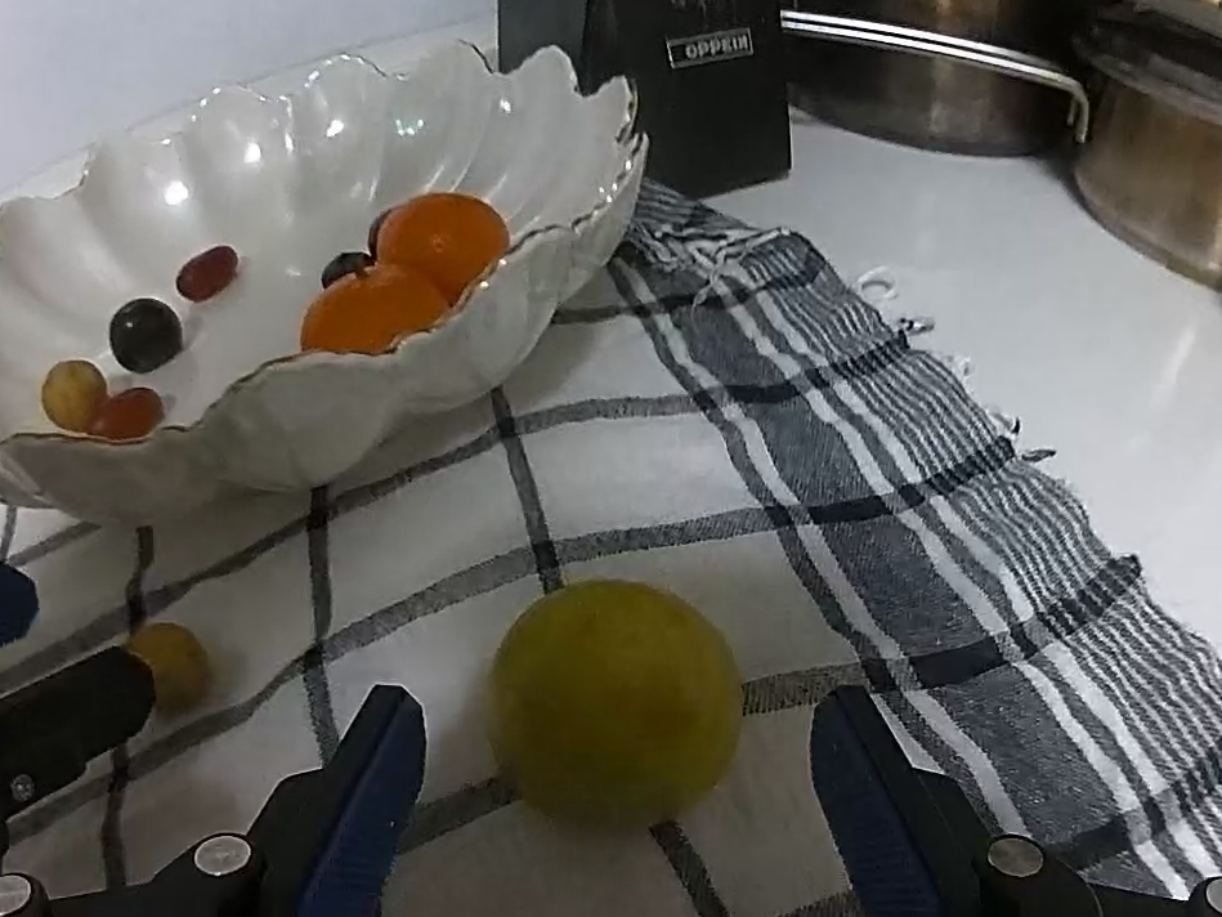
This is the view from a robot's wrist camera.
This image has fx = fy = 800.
> Does the larger yellow-green fruit surpass 0.06 m in width?
a) Yes
b) No
b)
> What's the length of the vector from the larger yellow-green fruit seen at (x=617, y=688) to the bowl seen at (x=287, y=177)?
a) 0.314 m
b) 1.356 m
c) 0.833 m
d) 0.512 m
a)
> Which of the larger yellow-green fruit or the bowl is the shorter distance from the camera?
a) the larger yellow-green fruit
b) the bowl
a)
